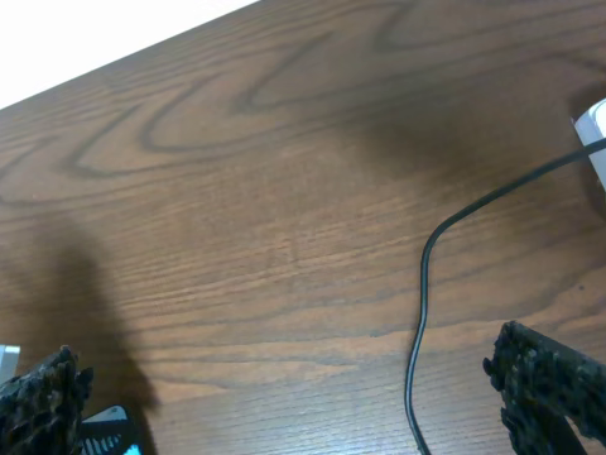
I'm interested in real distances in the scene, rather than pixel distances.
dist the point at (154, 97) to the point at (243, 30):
4 inches
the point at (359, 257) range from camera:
13 inches
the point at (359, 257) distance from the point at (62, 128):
14 inches
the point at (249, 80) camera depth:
15 inches
